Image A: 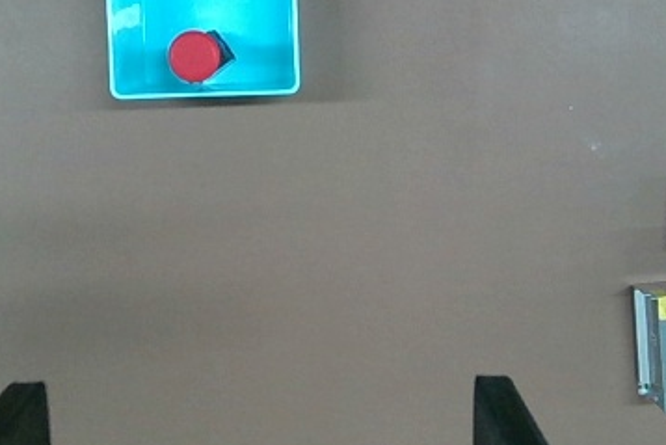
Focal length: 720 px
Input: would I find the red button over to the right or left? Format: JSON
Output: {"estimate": "left"}
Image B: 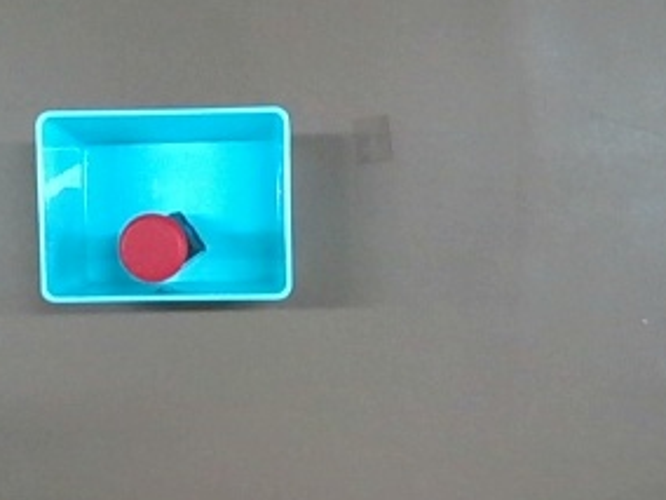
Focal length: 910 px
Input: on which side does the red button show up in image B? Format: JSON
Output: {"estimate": "left"}
